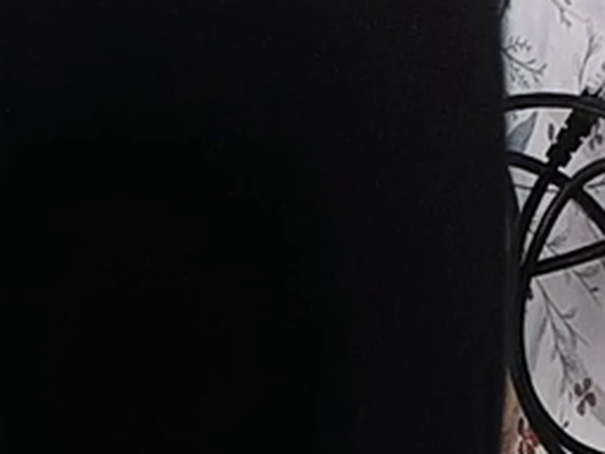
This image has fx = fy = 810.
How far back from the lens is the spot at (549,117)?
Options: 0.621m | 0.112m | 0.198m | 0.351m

0.351m

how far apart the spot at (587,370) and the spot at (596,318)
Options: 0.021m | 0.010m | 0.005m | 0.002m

0.021m

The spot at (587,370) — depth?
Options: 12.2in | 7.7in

12.2in

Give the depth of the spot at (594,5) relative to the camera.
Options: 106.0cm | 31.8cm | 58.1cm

31.8cm

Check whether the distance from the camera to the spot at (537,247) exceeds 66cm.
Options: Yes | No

No

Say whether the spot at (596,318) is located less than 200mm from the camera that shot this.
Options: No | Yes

No

